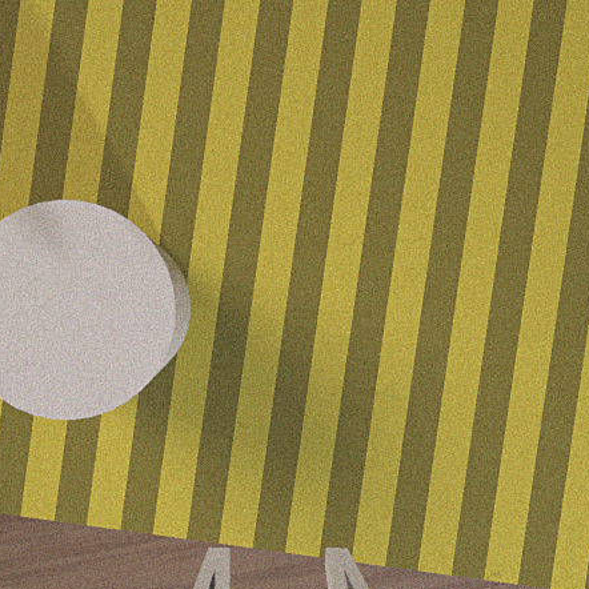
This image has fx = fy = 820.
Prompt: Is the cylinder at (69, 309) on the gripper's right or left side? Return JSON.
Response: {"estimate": "left"}

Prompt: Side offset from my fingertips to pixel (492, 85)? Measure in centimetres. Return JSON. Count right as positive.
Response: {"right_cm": 7.8}

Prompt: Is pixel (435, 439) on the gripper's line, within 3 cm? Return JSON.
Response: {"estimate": false}

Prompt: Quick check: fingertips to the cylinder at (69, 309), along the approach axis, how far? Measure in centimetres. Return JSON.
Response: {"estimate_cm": 5.0}

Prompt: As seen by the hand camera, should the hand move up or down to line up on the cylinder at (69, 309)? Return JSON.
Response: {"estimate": "up"}

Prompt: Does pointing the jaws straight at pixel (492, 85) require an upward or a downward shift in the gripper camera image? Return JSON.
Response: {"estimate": "up"}

